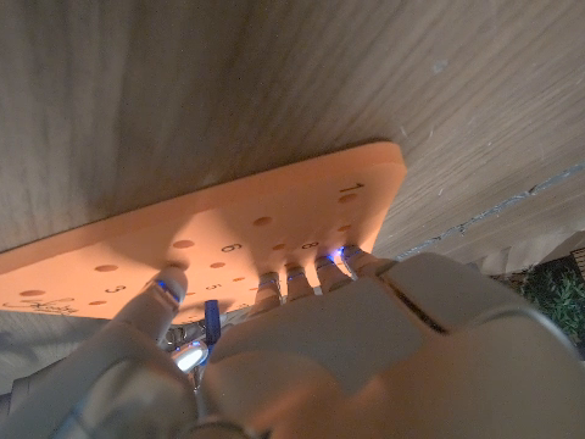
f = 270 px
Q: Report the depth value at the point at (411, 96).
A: 8.5cm
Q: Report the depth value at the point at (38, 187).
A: 8.4cm
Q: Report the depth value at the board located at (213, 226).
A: 9.4cm
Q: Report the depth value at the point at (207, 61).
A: 6.3cm
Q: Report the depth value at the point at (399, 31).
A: 6.6cm
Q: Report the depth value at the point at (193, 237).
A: 9.7cm
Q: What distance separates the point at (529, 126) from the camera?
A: 11.1cm
